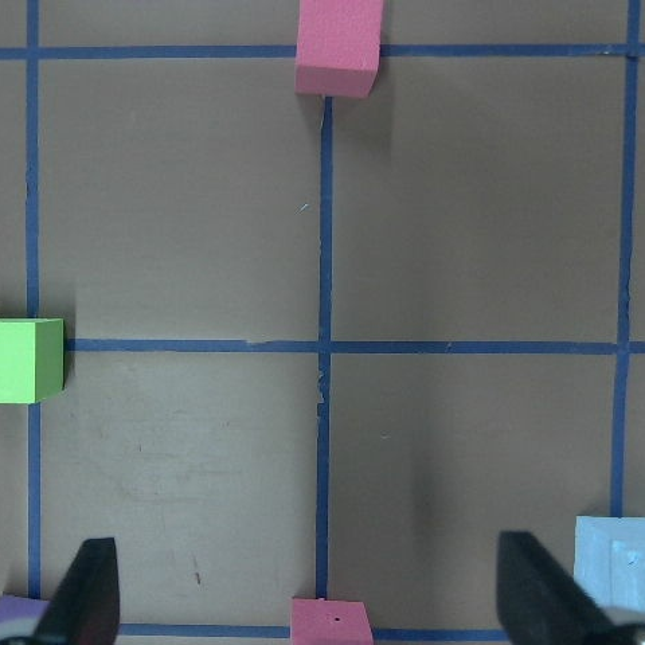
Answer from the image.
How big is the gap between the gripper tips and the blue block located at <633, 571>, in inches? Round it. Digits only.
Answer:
16
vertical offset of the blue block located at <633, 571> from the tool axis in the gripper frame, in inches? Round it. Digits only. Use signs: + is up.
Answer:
-6
